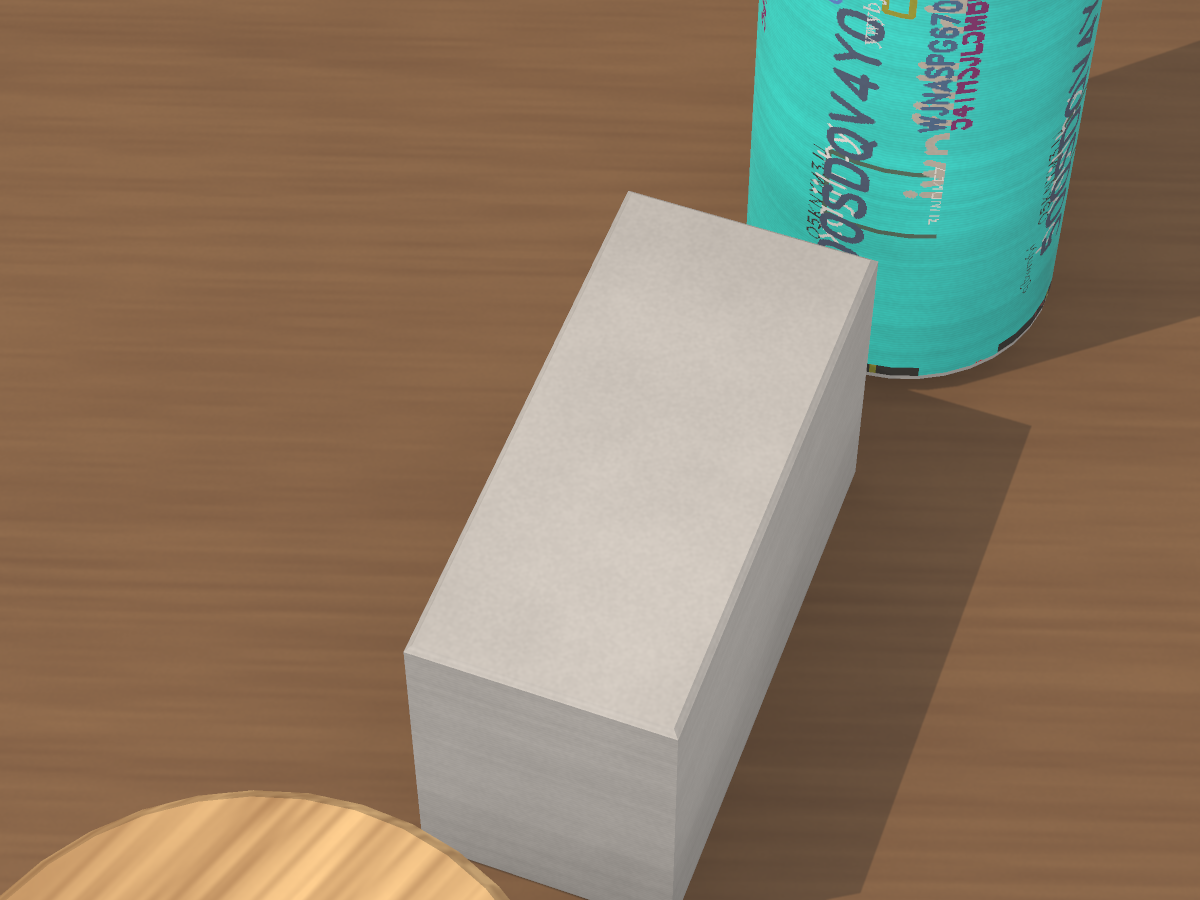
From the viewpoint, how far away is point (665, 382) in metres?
0.46

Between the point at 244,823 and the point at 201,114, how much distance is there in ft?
0.73

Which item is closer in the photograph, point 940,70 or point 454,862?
point 454,862

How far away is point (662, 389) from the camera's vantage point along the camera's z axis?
1.499ft

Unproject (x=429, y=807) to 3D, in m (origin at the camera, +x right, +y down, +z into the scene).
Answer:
(-0.025, 0.053, 0.465)

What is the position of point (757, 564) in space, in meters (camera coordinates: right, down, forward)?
(0.022, 0.016, 0.445)

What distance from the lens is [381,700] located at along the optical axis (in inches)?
19.37

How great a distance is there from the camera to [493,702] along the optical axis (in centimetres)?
43.3

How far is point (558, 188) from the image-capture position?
1.819 ft

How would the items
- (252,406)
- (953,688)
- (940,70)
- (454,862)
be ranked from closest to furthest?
(454,862) → (940,70) → (953,688) → (252,406)

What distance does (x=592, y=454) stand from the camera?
45.0 centimetres

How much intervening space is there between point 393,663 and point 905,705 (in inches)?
3.21

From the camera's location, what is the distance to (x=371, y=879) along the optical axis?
0.37 meters

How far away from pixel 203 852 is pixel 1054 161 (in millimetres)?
196

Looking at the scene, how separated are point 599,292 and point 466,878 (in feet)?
0.41

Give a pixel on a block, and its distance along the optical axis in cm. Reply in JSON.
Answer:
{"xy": [640, 554], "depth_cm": 44.0}

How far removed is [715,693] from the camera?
1.451 feet

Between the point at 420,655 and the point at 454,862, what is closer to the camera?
the point at 454,862
